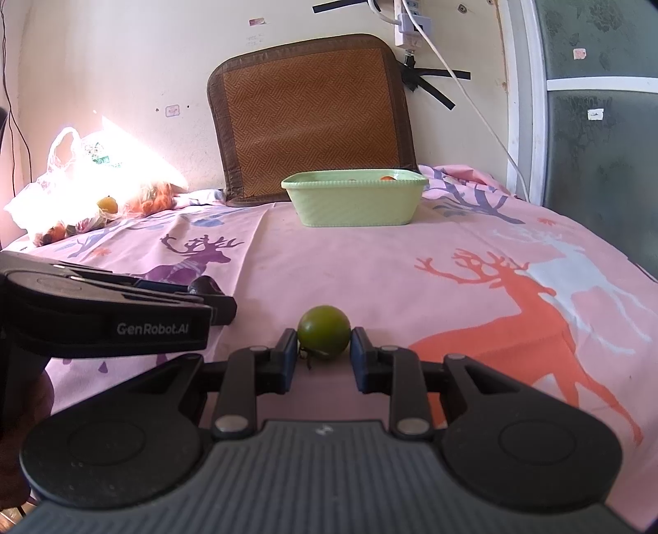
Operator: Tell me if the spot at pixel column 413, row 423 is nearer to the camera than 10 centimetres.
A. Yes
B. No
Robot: A
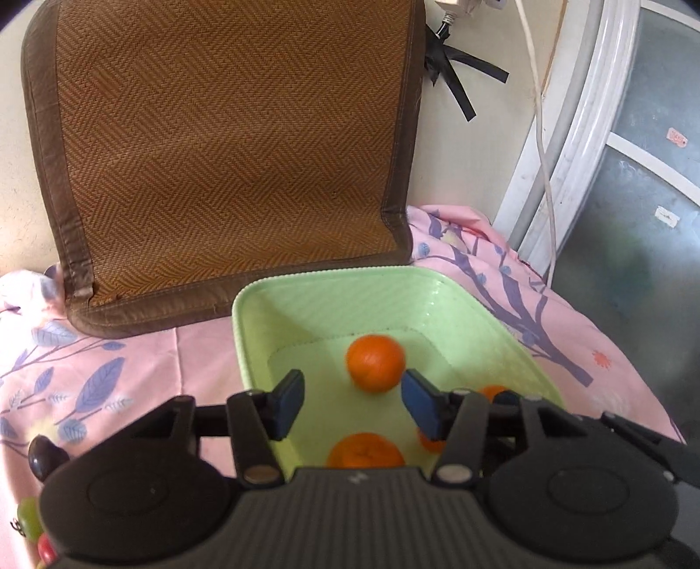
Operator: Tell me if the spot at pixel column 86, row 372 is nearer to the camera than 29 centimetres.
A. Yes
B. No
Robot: A
